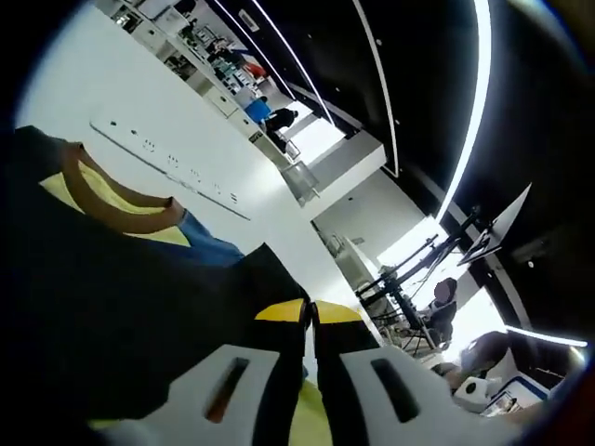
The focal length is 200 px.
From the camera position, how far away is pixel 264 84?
398.0 centimetres

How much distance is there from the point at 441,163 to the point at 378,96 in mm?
1626

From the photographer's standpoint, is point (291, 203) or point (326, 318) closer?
point (326, 318)

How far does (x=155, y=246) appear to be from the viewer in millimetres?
112

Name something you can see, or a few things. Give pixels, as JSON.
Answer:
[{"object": "garment", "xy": [112, 307]}, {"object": "counter", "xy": [84, 84]}]

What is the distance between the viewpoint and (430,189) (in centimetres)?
362.6

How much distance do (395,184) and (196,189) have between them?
5237 millimetres

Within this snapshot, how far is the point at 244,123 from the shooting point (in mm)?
1911

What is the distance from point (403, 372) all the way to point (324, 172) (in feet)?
14.014

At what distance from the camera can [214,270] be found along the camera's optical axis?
0.154 m

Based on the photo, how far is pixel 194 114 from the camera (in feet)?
1.297

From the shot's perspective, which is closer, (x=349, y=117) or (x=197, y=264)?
(x=197, y=264)

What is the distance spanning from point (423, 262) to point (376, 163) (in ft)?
12.926

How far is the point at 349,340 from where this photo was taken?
0.071 meters

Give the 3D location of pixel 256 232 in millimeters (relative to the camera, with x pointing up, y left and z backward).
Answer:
(-24, 83, -312)

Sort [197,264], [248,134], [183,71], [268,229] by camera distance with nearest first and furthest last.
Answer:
[197,264]
[268,229]
[248,134]
[183,71]

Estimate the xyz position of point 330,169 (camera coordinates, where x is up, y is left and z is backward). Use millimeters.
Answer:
(1052, -513, -4135)

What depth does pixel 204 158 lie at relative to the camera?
0.309 meters
